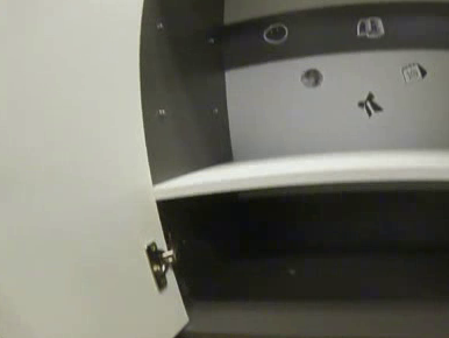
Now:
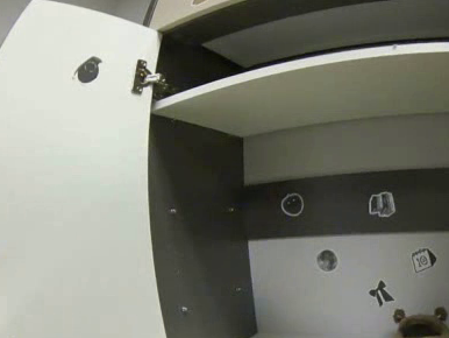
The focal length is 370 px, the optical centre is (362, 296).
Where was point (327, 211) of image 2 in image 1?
[312, 36]
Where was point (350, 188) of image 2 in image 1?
[337, 16]
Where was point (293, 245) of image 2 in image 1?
[276, 68]
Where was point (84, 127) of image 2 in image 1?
out of view
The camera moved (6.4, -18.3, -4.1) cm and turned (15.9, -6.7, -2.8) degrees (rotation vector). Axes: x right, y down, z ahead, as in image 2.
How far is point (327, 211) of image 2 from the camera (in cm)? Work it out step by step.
In image 1: (312, 36)
Lens distortion: too large to triangulate
Estimated depth: about 65.7 cm
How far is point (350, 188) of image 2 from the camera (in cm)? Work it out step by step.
In image 1: (337, 16)
Lens distortion: too large to triangulate
Estimated depth: about 63.9 cm
